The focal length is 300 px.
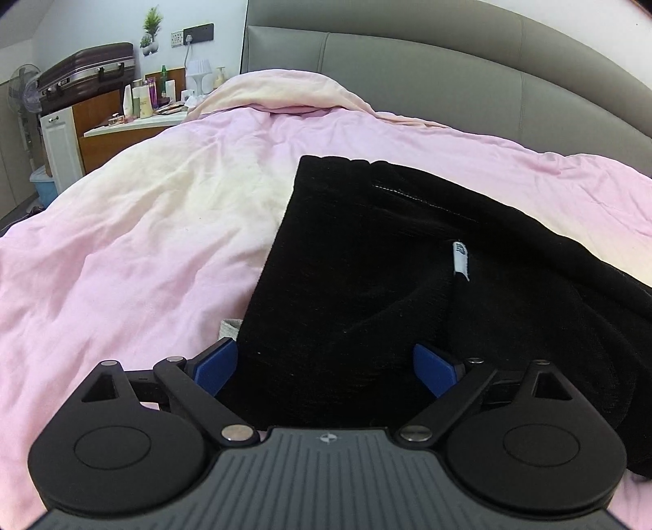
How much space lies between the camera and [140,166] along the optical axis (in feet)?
1.144

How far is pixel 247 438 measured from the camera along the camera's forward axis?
0.060 metres

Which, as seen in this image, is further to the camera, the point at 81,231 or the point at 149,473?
the point at 81,231

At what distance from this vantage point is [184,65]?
1.072m

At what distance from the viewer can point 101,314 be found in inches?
7.82

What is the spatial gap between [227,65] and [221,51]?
0.265 ft

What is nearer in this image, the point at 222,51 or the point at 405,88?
the point at 405,88

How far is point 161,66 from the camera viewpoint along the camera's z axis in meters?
1.091

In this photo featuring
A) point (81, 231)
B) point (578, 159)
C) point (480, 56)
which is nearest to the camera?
point (81, 231)

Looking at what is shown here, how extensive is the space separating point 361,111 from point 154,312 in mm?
610

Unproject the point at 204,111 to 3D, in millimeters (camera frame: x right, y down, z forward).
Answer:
(-288, -378, 590)

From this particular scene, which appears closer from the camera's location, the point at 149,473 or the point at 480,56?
the point at 149,473

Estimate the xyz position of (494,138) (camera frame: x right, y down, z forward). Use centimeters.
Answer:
(38.8, -32.1, 58.6)

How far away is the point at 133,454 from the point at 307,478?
1.47 inches

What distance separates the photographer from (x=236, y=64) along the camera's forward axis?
1041mm

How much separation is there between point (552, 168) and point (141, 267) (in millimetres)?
799

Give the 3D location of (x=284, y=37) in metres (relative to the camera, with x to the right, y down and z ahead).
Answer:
(-0.154, -0.823, 0.814)

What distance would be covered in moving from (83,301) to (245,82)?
1.998 ft

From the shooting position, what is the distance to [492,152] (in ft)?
1.773

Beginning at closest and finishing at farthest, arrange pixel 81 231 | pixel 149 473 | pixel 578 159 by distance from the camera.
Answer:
pixel 149 473 → pixel 81 231 → pixel 578 159

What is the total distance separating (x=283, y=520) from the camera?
0.038 m

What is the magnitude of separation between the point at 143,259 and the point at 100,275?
4.7 cm

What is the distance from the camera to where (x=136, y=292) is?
8.69 inches
